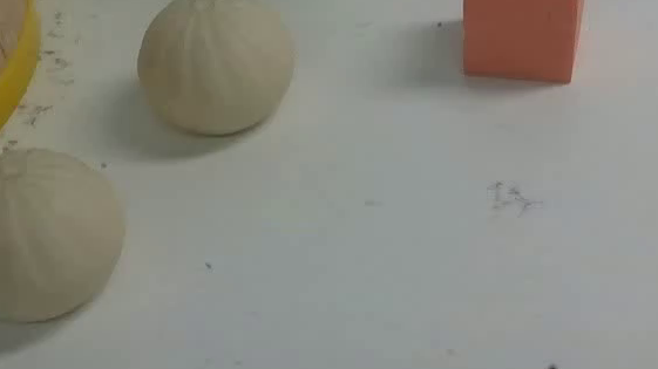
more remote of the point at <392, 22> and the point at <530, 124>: The point at <392, 22>.
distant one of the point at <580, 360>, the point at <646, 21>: The point at <646, 21>.
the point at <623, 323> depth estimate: 27 centimetres.
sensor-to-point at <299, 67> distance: 37 centimetres.
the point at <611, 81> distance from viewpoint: 34 centimetres.
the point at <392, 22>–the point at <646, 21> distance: 8 centimetres.
